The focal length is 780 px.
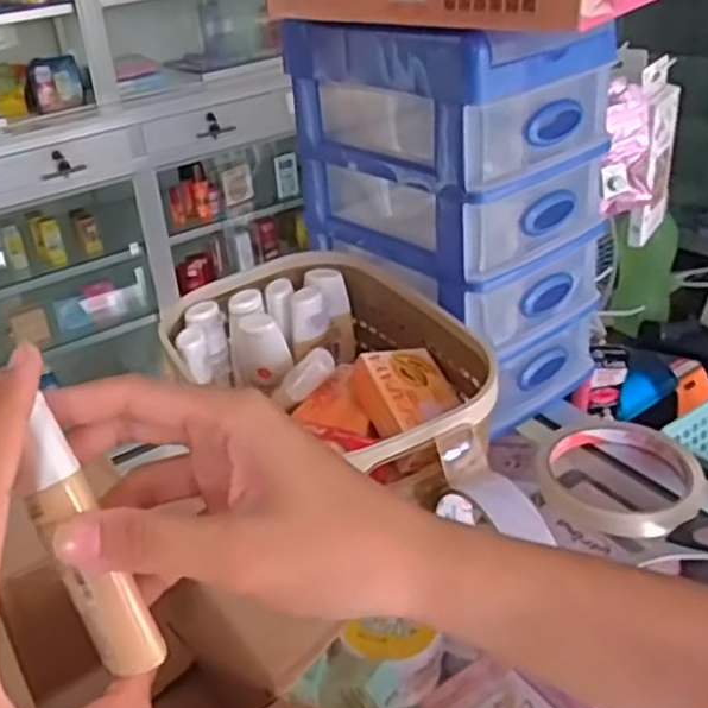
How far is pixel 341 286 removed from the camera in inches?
21.95

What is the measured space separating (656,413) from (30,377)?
84.6 centimetres

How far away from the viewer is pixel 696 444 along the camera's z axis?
2.913ft

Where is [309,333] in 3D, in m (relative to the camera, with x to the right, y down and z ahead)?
(-0.031, -0.015, 0.535)

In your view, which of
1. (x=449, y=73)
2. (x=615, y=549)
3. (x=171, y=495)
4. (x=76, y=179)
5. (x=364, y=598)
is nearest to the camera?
(x=364, y=598)

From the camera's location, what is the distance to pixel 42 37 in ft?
6.054

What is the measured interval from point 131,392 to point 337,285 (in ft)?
1.022

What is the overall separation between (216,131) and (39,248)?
1.587ft

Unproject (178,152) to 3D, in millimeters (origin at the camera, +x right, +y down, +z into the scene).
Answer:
(-405, -466, 1753)

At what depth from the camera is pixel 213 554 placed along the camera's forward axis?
0.234 metres

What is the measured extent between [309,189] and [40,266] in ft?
4.333

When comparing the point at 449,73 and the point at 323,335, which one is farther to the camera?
the point at 323,335

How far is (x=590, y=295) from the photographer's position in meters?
0.573

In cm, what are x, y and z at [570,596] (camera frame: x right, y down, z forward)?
(6.8, 7.7, 26.8)

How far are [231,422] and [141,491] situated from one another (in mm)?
56

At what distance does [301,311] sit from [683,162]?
247.0cm

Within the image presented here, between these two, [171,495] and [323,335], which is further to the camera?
[323,335]

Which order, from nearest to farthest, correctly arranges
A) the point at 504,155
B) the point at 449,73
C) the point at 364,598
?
the point at 364,598
the point at 449,73
the point at 504,155

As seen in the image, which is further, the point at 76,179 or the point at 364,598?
the point at 76,179

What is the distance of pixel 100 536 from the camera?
0.759 feet

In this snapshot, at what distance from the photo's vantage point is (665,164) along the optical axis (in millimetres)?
671

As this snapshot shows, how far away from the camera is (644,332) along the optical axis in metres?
1.082

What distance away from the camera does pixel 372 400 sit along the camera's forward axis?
1.581 feet
